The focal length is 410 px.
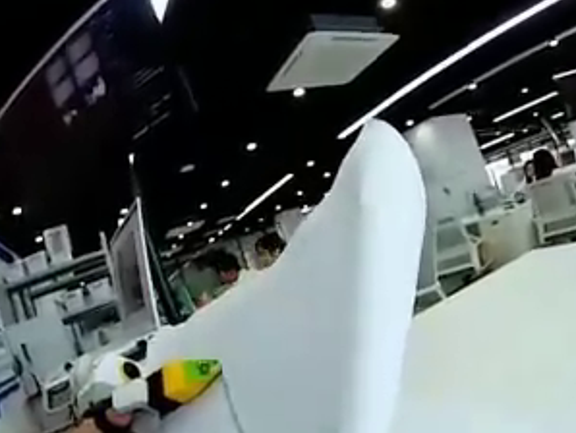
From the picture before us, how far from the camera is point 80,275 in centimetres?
476.5

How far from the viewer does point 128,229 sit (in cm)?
81.4

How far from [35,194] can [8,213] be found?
176.53 inches

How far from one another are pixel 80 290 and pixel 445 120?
569.2 cm

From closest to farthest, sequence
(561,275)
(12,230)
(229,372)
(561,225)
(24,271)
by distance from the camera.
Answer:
(229,372) → (561,275) → (561,225) → (24,271) → (12,230)

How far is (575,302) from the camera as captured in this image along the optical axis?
452 mm

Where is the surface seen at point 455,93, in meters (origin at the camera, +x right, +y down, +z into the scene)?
(2.387, -1.885, 5.479)

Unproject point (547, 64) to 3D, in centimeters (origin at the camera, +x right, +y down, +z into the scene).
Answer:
(385.7, -252.0, 505.9)

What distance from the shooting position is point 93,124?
2.653ft

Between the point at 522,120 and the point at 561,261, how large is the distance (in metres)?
5.77

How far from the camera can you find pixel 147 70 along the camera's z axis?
74.1 cm

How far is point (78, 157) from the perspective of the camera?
845mm

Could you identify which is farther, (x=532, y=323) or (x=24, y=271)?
(x=24, y=271)

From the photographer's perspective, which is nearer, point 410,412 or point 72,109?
point 410,412

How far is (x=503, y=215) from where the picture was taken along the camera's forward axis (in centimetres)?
314.3

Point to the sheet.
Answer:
(306, 383)

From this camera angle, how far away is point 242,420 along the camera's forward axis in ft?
0.74

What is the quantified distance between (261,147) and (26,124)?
496.2 centimetres
